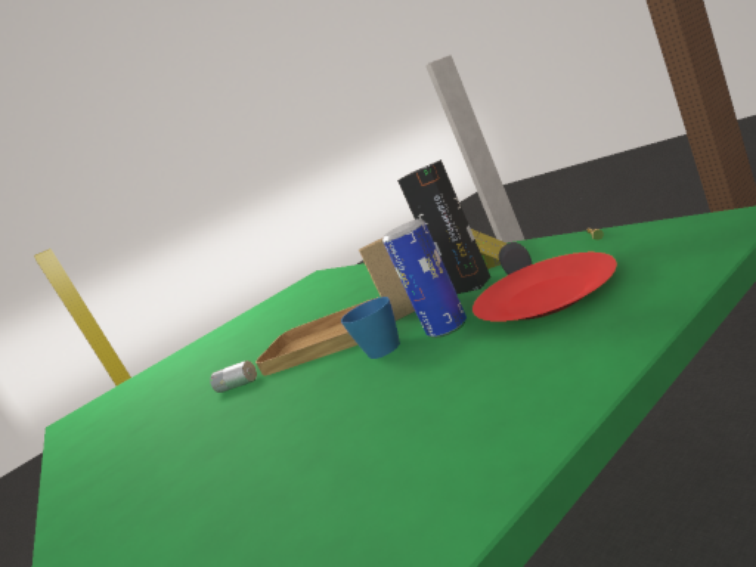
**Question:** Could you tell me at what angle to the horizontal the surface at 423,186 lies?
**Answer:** approx. 90 deg

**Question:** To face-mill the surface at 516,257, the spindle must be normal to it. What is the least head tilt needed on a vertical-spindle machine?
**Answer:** approx. 89 deg

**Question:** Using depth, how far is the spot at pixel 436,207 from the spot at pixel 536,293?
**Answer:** approx. 17.8 cm

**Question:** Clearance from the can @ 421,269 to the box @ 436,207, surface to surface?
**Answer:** approx. 7.9 cm

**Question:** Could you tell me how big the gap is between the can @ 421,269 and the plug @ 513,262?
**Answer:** approx. 9.0 cm

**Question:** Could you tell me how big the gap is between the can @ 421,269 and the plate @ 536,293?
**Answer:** approx. 1.4 cm

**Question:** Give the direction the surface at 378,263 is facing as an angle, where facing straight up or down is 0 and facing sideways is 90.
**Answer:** approx. 90 deg

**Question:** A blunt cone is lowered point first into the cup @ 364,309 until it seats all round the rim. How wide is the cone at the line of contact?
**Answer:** approx. 6.3 cm

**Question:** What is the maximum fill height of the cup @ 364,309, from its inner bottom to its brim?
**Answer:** approx. 5.4 cm

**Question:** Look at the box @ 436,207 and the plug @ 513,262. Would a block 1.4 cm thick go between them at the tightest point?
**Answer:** yes

